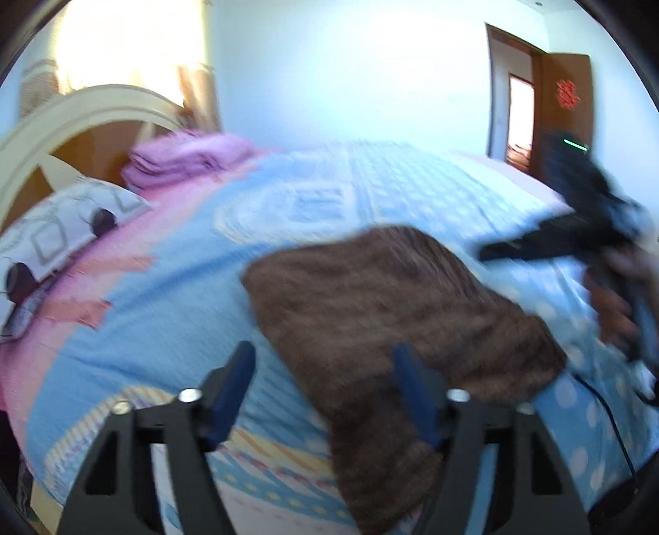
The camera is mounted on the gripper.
Does the camera see point (269, 486) at a greater distance than point (310, 181)?
Answer: No
Give the pixel coordinates of the brown knitted garment.
Answer: (383, 305)
Estimate the camera's range to the folded pink blanket. Measure in centimeters. Digits only.
Answer: 78.4
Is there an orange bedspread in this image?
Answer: No
ok so the blue patterned bedspread at (173, 313) and point (185, 167), which one is further away from the camera in this shot
Answer: point (185, 167)
